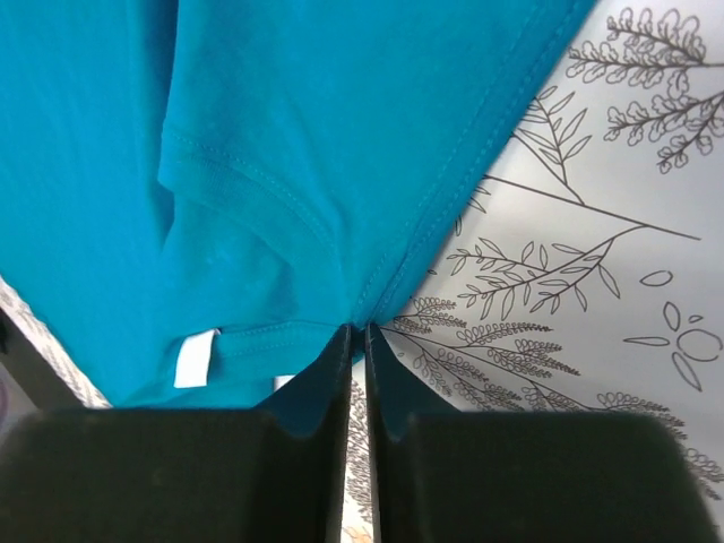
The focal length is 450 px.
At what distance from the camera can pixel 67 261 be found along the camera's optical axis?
1.047ft

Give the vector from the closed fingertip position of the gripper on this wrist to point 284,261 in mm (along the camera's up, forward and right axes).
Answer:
(24, 12, -27)

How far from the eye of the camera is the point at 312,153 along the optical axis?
14.1 centimetres

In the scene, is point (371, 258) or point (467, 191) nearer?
point (467, 191)

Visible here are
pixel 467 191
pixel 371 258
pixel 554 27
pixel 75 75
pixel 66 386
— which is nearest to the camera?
pixel 554 27

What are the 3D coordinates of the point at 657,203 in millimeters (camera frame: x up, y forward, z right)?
(16, 97, 65)

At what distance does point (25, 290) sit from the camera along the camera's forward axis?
40.2cm

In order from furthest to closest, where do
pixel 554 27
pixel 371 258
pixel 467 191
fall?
pixel 371 258 > pixel 467 191 > pixel 554 27

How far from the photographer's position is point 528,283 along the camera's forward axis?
0.120m

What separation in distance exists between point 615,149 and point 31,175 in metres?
0.365

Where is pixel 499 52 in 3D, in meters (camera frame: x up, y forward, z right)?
(0.053, 0.104, 0.032)

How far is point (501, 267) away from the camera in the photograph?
0.123m

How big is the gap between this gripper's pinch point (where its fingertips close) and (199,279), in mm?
74

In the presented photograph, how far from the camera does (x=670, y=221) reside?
0.317ft

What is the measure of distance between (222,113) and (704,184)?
137 millimetres

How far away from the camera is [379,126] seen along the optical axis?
0.126 metres

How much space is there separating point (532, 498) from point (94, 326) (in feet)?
1.182

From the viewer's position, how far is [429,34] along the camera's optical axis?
110 mm

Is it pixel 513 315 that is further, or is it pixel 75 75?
pixel 75 75

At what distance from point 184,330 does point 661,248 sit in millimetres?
180

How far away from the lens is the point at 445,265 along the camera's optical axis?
134 millimetres

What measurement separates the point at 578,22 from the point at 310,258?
0.332 feet

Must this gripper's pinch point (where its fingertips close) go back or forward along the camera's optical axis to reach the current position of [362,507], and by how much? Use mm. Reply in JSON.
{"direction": "forward", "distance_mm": 46}

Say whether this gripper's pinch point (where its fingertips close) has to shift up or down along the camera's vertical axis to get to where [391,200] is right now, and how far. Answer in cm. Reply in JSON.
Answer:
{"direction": "up", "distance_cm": 4.2}

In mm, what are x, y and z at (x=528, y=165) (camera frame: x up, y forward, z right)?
(28, 111, 42)

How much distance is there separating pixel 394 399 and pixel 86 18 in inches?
9.11

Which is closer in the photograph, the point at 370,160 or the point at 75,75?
the point at 370,160
